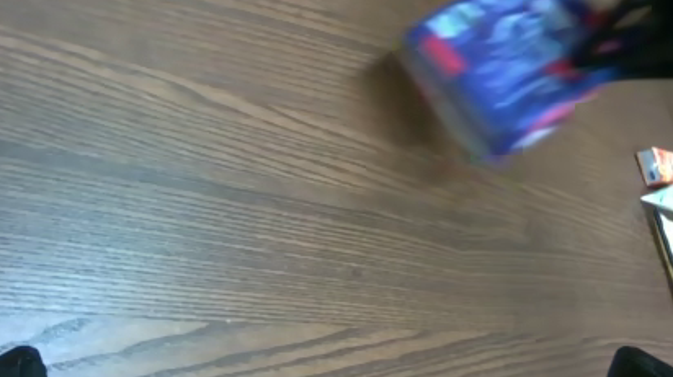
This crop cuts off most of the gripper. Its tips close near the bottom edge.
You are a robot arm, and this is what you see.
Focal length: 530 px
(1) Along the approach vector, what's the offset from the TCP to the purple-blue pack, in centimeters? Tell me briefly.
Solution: Around 33.3 cm forward.
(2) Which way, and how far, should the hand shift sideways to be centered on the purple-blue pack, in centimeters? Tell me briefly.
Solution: Approximately 12.8 cm to the right.
